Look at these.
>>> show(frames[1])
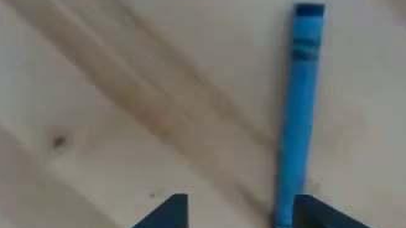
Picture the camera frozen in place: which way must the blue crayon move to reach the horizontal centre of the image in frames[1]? Left.
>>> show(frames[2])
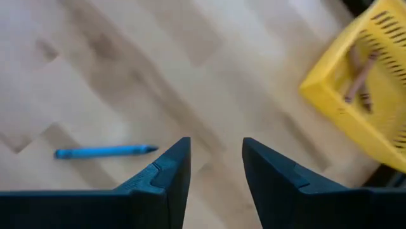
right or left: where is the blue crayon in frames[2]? Left.
